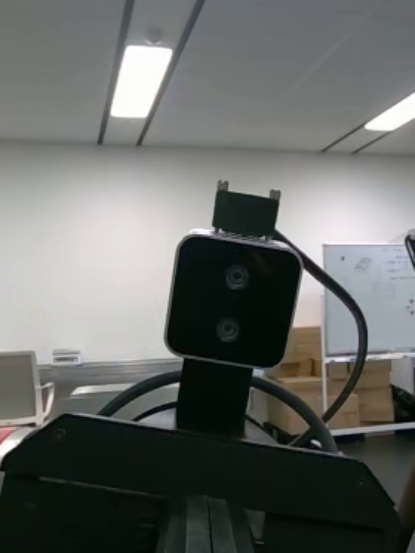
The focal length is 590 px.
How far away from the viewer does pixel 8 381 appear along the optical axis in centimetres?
398.0

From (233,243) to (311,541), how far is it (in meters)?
0.094

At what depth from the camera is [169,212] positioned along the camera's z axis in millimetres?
5295

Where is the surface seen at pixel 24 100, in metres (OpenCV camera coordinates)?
(-1.305, -1.254, 4.280)

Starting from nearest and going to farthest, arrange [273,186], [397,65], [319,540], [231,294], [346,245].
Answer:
[319,540] → [231,294] → [397,65] → [346,245] → [273,186]

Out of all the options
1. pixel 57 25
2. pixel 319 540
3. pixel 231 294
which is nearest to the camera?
pixel 319 540

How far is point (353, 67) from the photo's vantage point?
4.005 metres

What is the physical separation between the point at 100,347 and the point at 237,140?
2216mm

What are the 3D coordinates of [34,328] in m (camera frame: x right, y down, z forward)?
(-1.411, 0.428, 4.769)

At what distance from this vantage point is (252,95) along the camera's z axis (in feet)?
14.456

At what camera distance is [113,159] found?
526.3 centimetres

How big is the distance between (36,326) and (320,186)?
9.734ft

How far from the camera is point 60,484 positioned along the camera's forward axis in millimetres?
160

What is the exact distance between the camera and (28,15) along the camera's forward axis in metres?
3.216

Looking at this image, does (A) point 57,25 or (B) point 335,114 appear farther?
(B) point 335,114

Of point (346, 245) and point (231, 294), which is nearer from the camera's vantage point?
point (231, 294)

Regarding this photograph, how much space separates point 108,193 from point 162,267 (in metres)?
0.796

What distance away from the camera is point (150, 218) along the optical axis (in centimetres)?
523.5

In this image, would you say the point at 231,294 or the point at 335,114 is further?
the point at 335,114

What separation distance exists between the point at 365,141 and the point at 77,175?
2685 mm

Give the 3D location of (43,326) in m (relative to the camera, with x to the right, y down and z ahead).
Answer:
(-1.343, 0.417, 4.790)

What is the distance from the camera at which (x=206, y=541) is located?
11.7 centimetres

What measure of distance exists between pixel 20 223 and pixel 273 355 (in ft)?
16.452
